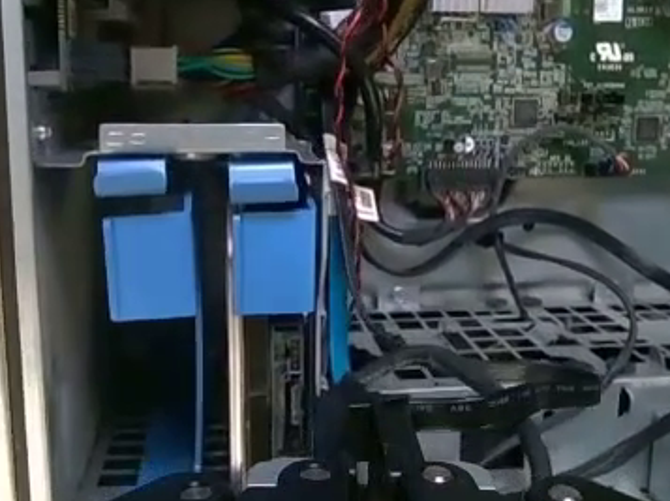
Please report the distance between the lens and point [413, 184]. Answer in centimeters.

32.8

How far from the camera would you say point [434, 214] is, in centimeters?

33.1

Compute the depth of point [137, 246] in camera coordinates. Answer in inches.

7.0

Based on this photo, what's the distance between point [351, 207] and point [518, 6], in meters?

0.121

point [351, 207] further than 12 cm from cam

yes

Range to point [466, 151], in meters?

0.326

